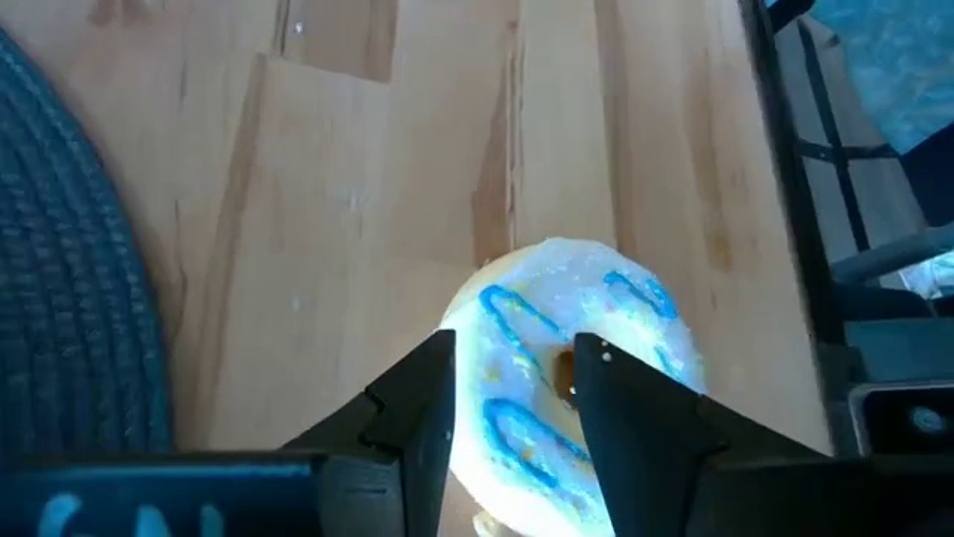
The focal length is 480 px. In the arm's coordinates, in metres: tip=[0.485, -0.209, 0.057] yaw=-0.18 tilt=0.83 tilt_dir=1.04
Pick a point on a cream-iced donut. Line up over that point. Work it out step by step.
Cream-iced donut: pixel (564, 288)
Where the gripper would land: (503, 369)
Offset right in the picture ~ 0.018 m
Offset up in the picture ~ 0.024 m
Picture right, in the arm's axes = (cos(yaw), sin(yaw)) = (cos(-0.18), sin(-0.18)) = (0.984, -0.179)
Picture up, in the arm's axes = (-sin(yaw), cos(yaw)) = (0.179, 0.984)
Move = offset right * picture right + offset up * picture up = 0.018 * (0.984, -0.179) + 0.024 * (0.179, 0.984) = (0.022, 0.020) m
Target = tip + move = (0.485, -0.209) + (0.022, 0.020) = (0.507, -0.189) m
Distance to move = sqrt(0.022**2 + 0.020**2) = 0.030 m
Already lined up (within 0.02 m)? 0.030 >= 0.02, so no
